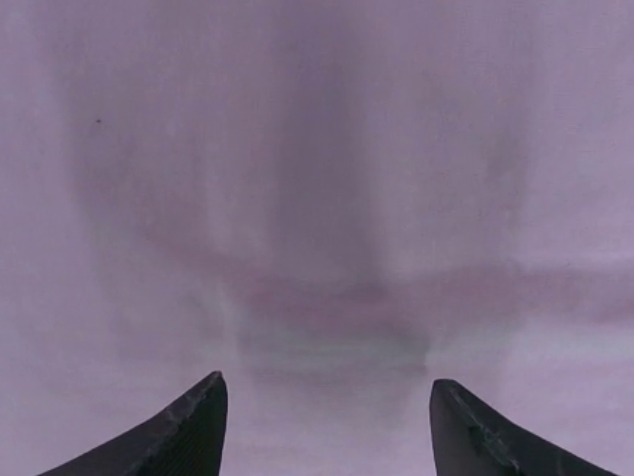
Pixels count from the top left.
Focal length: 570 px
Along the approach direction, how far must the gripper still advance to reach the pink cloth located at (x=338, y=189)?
about 34 millimeters
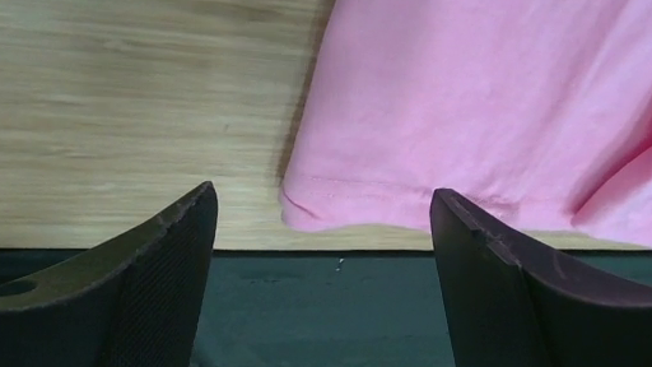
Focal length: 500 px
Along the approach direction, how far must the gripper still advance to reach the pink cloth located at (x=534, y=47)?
about 69 millimeters
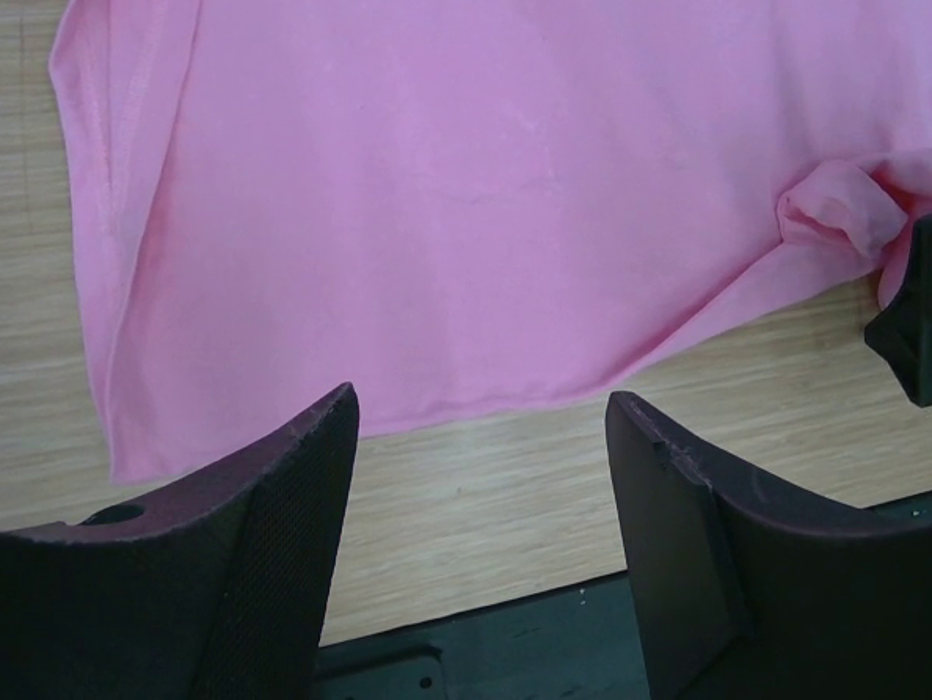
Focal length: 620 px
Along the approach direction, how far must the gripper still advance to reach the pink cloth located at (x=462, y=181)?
about 192 millimeters
